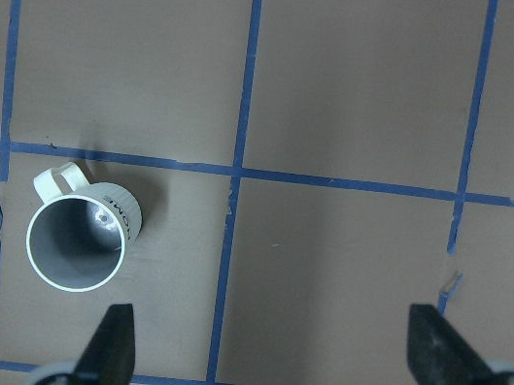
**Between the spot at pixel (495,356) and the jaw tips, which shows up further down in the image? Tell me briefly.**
In the image, the spot at pixel (495,356) appears further down.

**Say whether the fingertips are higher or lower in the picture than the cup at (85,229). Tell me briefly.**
In the picture, the fingertips appear lower than the cup at (85,229).

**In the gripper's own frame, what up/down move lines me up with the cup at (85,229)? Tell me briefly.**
It's 5.3 cm down.

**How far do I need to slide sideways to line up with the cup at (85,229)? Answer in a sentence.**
The sideways correction needed to align the end effector with the cup at (85,229) is 16.6 cm to the left.

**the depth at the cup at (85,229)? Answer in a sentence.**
The cup at (85,229) lies at roughly 46.7 cm from the camera.

